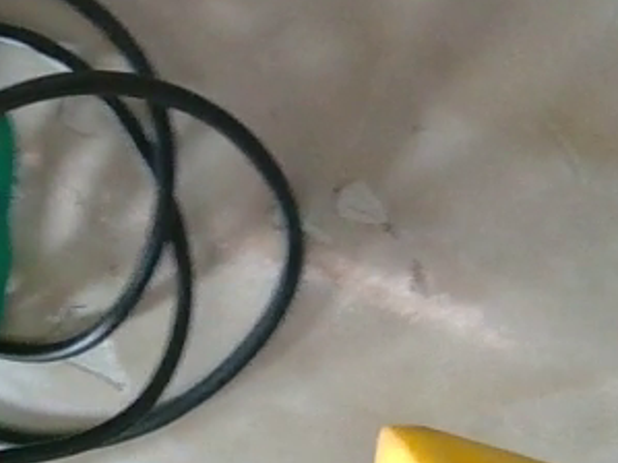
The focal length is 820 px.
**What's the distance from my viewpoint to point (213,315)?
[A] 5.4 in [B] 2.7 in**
A

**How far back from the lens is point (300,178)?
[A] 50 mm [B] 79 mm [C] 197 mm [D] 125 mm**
D

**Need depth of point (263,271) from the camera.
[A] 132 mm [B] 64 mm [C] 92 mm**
A

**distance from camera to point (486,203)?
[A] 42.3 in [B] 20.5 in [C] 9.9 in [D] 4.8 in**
D

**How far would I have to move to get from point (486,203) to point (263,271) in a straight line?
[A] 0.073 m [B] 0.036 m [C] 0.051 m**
B

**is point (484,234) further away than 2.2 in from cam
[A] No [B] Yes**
B

